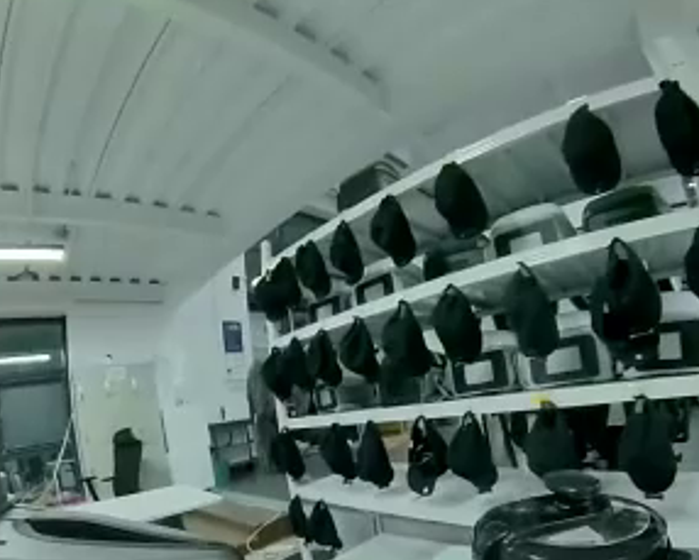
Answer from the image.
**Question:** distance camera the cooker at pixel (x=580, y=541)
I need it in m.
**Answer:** 0.27 m

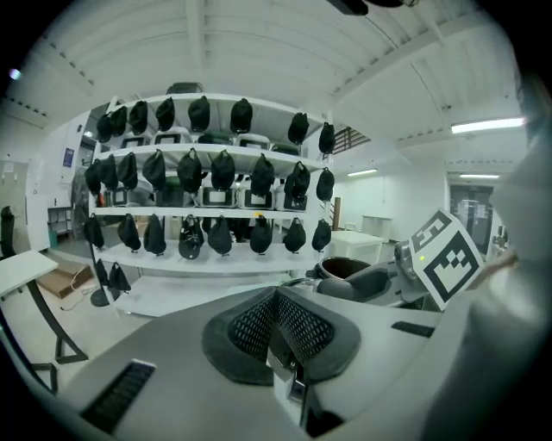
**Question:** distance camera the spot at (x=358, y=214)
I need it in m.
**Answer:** 4.25 m

